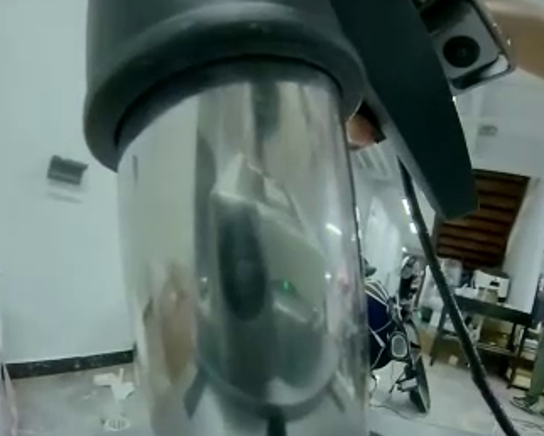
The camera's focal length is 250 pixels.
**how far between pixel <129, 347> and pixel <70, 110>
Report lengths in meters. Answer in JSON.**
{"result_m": 1.34}

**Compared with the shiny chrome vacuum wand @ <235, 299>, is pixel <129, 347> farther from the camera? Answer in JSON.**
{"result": true}

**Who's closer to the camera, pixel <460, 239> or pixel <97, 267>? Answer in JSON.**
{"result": "pixel <97, 267>"}

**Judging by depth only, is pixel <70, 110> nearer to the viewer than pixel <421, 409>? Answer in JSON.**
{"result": true}

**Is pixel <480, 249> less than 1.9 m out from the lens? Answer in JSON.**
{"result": false}

